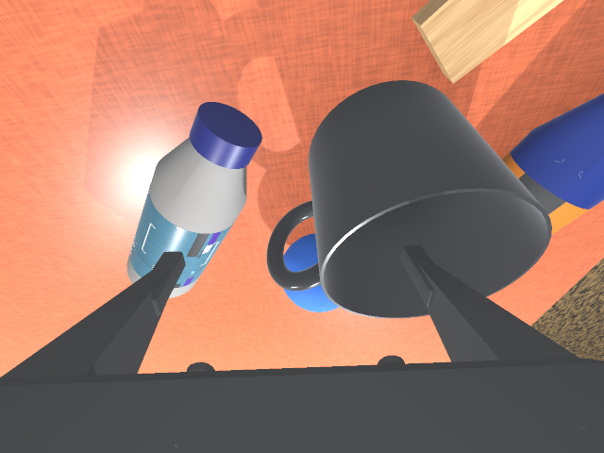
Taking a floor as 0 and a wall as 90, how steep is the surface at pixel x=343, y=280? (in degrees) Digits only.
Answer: 90
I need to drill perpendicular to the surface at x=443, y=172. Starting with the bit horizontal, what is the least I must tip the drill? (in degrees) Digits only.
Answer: 0
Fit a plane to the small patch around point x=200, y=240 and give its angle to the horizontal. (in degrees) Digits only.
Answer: 20
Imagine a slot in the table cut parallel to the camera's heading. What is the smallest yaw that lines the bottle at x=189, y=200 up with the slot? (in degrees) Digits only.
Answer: 34
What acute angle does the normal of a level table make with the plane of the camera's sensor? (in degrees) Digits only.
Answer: 42
